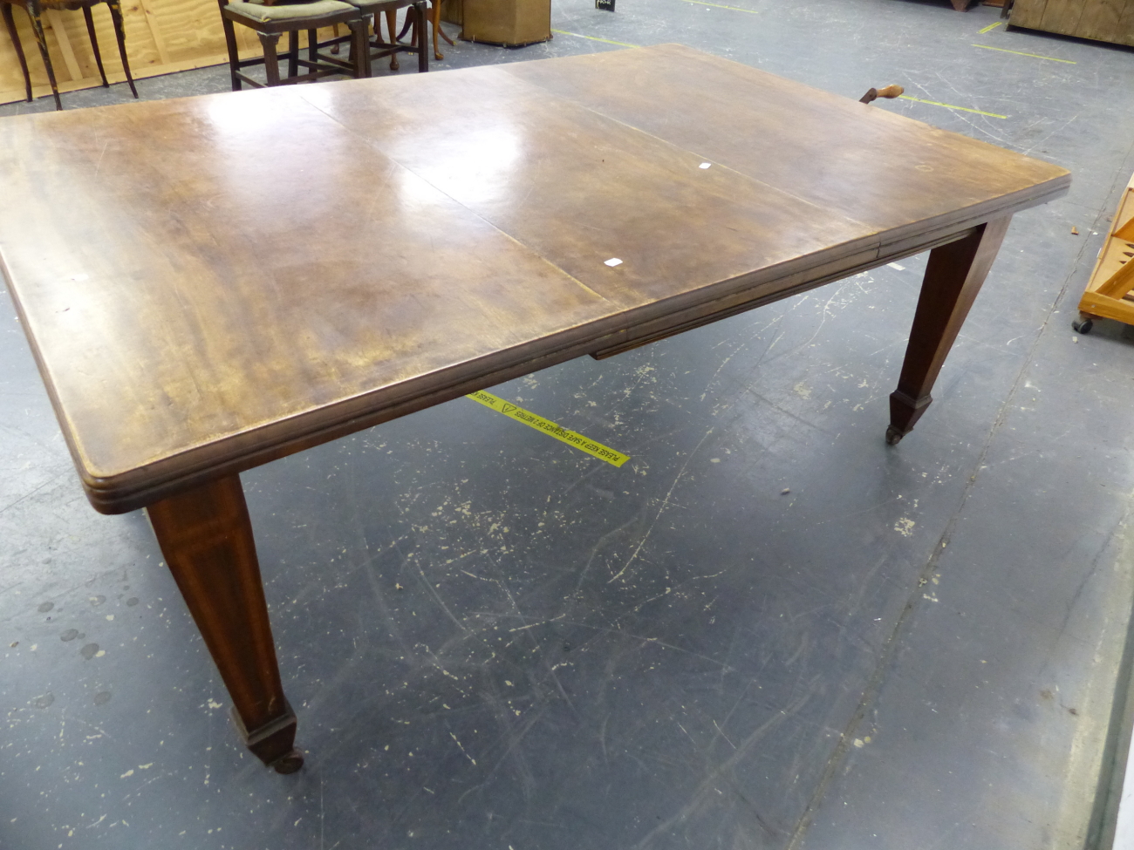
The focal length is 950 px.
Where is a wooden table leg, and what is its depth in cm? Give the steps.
Position in the image: (229, 608)
Endpoints: (191, 491), (283, 771)
Size in the image = √((283 − 191)² + (771 − 491)²) = 295 px
Actual size ≈ 58.0 cm
Distance from the camera = focal length × actual size ÷ size in the image = 950 × 58.0 ÷ 295 = 186.8 cm
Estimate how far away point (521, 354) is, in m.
1.83
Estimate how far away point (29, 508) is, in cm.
268.5
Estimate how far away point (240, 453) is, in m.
1.63
